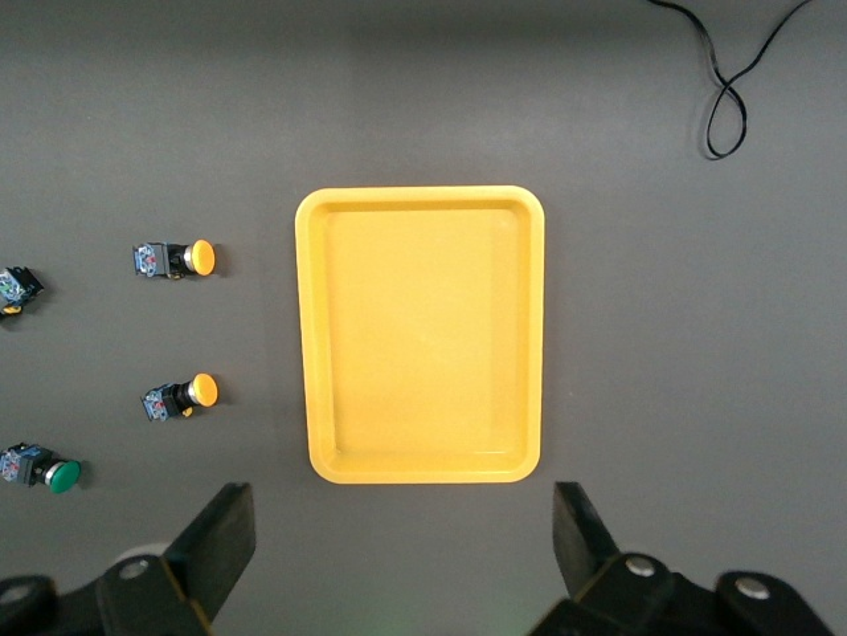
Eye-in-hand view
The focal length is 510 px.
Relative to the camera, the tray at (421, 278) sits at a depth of 0.580 m.
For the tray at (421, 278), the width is 0.263 m.
